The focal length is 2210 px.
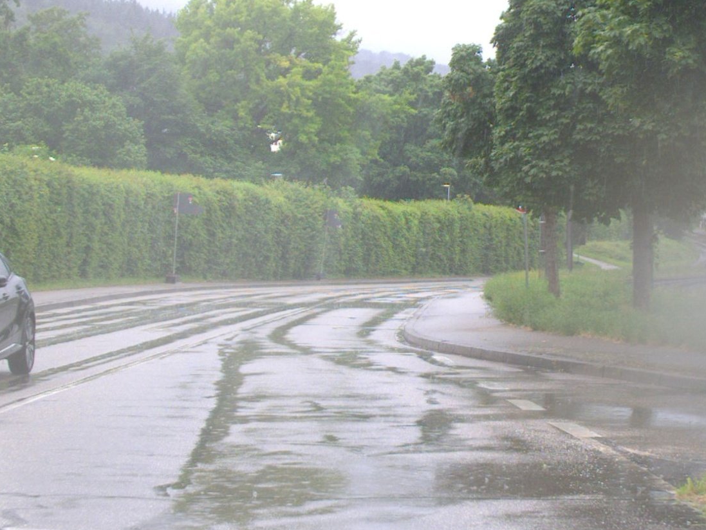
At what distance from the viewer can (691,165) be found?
36.7 meters

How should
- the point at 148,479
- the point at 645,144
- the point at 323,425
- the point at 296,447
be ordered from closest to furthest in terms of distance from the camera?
1. the point at 148,479
2. the point at 296,447
3. the point at 323,425
4. the point at 645,144

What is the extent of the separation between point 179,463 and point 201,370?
10.8 meters

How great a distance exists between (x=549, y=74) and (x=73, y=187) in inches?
1394

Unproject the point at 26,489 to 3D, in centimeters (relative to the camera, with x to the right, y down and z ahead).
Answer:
(-200, 137, 1355)

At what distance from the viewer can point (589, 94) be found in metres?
37.0

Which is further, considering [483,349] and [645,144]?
[645,144]

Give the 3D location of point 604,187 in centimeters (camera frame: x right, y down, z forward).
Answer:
(423, -130, 3697)

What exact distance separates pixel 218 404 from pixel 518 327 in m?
16.9

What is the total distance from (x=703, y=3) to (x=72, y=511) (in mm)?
15989

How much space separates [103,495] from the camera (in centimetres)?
1304

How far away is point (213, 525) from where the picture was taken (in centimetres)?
1163

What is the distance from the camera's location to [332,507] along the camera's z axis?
12865mm

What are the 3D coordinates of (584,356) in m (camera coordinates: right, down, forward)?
(2.99, 1.18, 28.45)

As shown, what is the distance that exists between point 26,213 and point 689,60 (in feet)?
130

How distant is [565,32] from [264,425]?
20.1 metres

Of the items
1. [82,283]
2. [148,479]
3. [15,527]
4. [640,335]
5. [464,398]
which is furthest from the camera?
[82,283]

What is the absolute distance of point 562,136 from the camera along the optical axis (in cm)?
3692

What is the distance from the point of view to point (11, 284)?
2424 centimetres

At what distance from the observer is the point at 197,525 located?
39.5 feet

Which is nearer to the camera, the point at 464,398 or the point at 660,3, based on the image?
the point at 464,398

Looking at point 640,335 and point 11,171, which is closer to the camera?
point 640,335

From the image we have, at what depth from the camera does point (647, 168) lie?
39.7m
